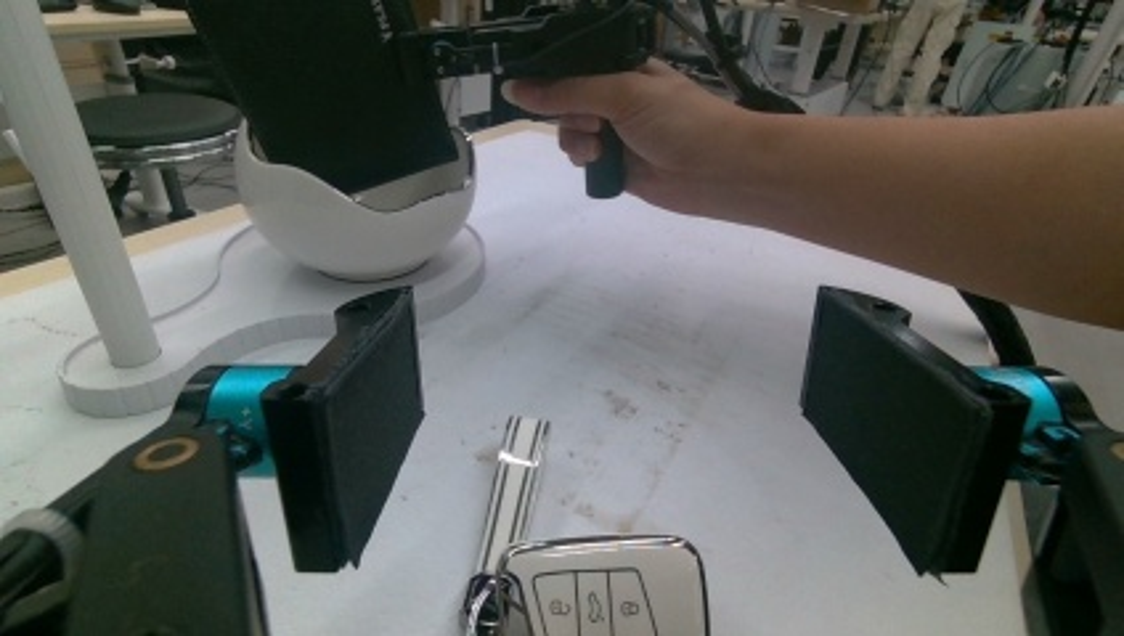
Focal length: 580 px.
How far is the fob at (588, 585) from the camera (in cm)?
18.5
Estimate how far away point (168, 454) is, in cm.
6.4
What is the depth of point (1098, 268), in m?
0.24
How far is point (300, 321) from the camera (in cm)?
31.0
